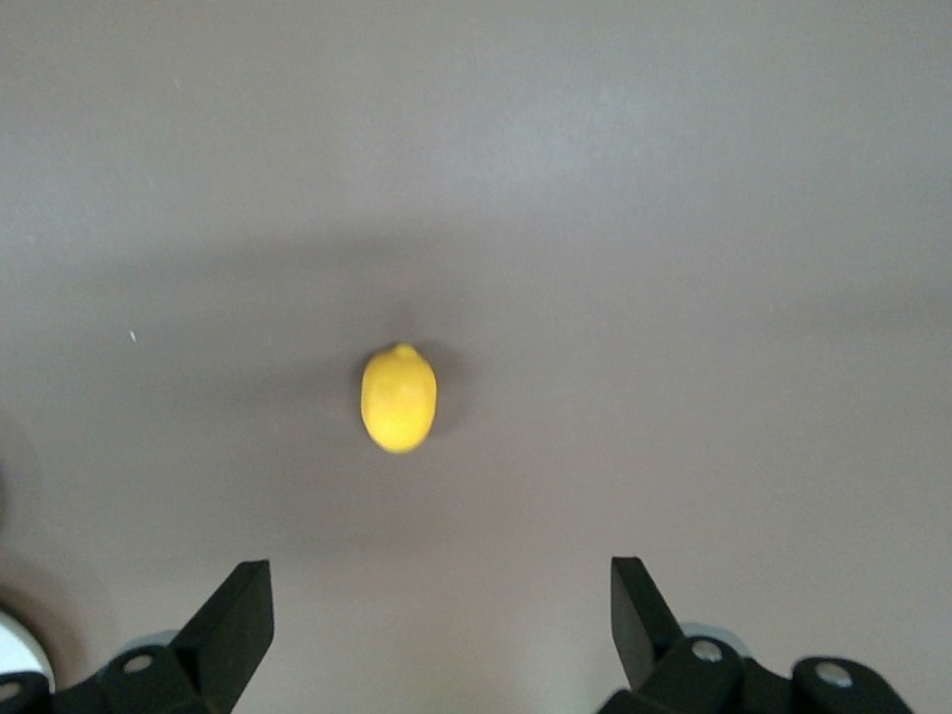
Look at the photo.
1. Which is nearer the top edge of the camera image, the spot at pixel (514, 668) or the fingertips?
The fingertips.
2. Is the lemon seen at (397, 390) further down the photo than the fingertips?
No.
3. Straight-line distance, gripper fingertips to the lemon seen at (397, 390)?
30.5 cm.
